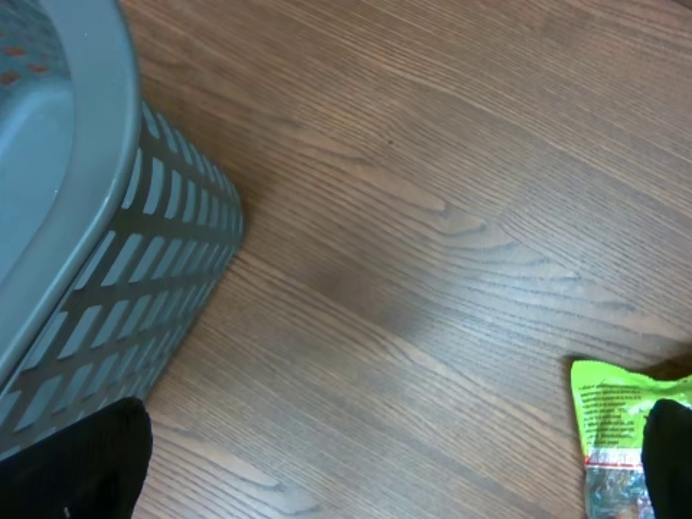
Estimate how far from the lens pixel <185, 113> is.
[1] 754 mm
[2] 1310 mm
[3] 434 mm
3

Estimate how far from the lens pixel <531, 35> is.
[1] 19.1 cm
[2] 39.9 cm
2

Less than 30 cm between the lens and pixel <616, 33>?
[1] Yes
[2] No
2

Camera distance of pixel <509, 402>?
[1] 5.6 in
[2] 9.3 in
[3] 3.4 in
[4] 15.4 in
4

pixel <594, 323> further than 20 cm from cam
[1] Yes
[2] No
1

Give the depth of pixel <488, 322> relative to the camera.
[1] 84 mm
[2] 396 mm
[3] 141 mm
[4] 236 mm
2

